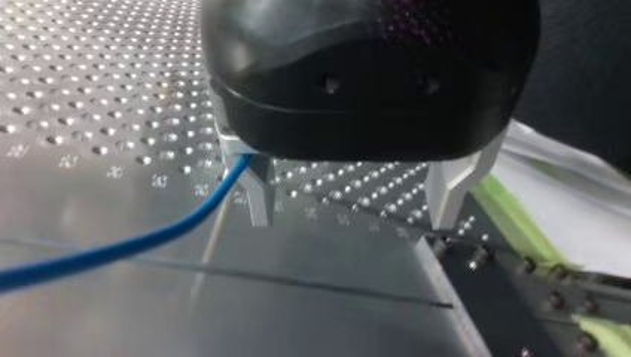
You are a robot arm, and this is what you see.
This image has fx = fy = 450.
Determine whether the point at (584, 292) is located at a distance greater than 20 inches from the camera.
no
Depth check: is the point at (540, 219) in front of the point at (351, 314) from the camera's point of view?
no
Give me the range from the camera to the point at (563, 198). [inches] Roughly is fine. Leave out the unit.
18
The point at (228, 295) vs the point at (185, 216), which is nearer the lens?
point at (228, 295)
